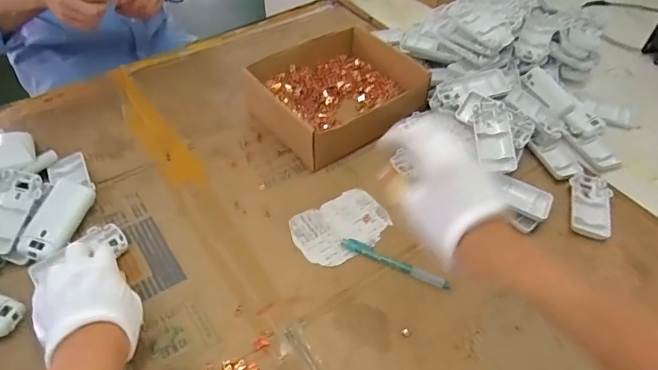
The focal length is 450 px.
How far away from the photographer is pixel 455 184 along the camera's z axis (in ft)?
1.224

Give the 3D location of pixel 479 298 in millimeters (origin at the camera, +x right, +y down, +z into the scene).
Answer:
(161, 121, 480)

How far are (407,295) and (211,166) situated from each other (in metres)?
0.299

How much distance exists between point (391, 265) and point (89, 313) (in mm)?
297

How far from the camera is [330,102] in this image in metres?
0.669

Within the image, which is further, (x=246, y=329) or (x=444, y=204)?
(x=246, y=329)

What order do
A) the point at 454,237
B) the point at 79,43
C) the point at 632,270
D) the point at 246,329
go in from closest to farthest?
1. the point at 454,237
2. the point at 246,329
3. the point at 632,270
4. the point at 79,43

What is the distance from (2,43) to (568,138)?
0.878 m

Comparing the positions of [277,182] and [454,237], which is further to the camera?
[277,182]

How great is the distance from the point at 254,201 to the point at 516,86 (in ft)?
1.275

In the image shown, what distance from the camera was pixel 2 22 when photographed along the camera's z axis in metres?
0.693

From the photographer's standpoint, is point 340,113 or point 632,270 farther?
point 340,113

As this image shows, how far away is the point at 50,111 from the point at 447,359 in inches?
24.96

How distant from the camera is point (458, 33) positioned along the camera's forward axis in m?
0.656

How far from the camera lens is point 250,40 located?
0.805 meters

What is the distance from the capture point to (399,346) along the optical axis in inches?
17.61

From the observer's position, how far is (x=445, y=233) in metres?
0.360

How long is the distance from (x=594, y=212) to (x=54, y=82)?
0.911m

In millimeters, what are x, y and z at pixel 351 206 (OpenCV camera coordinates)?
(27, 26, 557)

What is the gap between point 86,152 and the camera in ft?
1.981

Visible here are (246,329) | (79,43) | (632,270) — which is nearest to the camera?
(246,329)

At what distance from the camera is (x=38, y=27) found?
2.708 feet

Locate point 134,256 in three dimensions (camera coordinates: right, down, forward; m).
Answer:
(-0.215, 0.079, 0.497)
